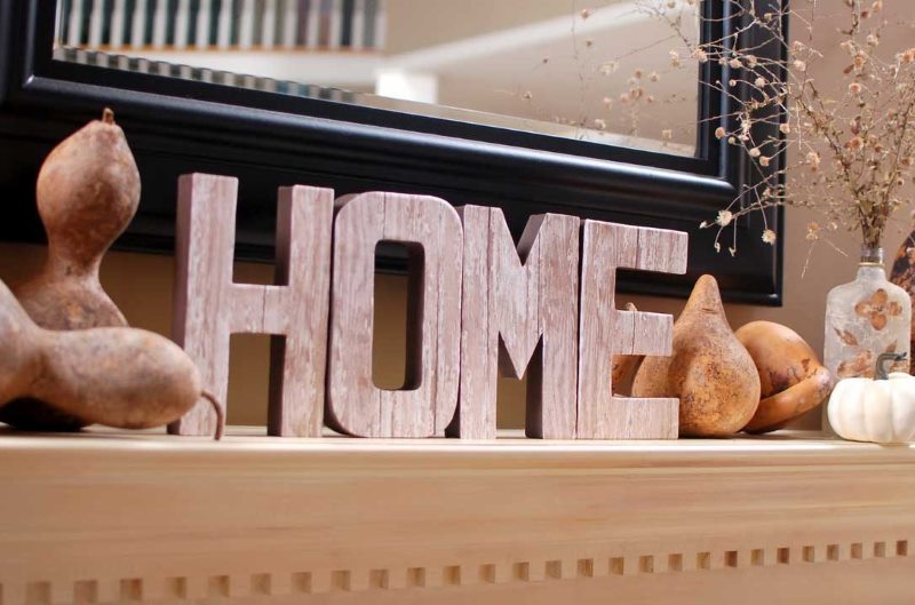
Seen from the camera, the frosted glass vase at x=866, y=320 lies at a depth of 1.59 m.
The vector from the wooden home sign at x=445, y=316 to the brown pear-shaped gourd at x=703, y=369 has a length of 0.27 m.
The spot at pixel x=687, y=127 and the frosted glass vase at x=866, y=320 are 0.26 m apart.
The estimated depth of the wooden home sign from the camera is 1.31 m.
Seen from the camera, the brown pear-shaped gourd at x=703, y=369 lies at a depth of 1.45 m.
Out of the spot at pixel x=128, y=482 and the spot at pixel x=687, y=127, the one further from the camera is the spot at pixel x=687, y=127.
Checking the spot at pixel x=660, y=121 against the spot at pixel x=507, y=469, the farther from the camera turns out to be the spot at pixel x=660, y=121.
The real-world distance between the spot at pixel x=507, y=469 and the spot at pixel x=660, y=121 is approximately 0.55 m.
